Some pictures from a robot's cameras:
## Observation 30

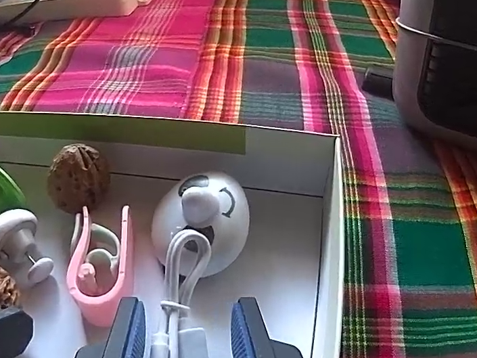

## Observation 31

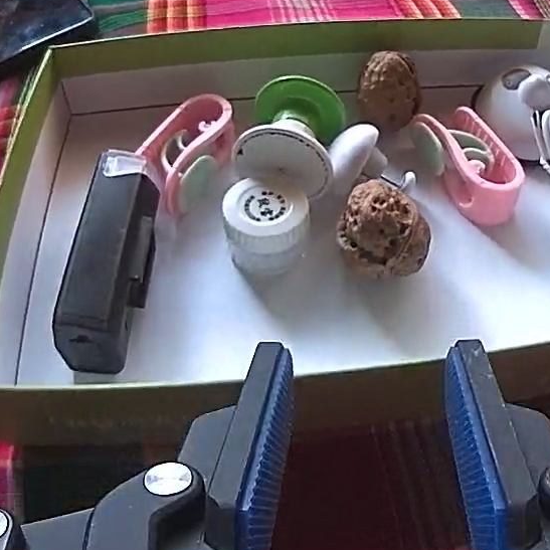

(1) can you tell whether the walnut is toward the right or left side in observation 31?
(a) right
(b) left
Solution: (a) right
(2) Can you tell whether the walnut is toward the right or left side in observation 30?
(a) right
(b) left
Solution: (b) left
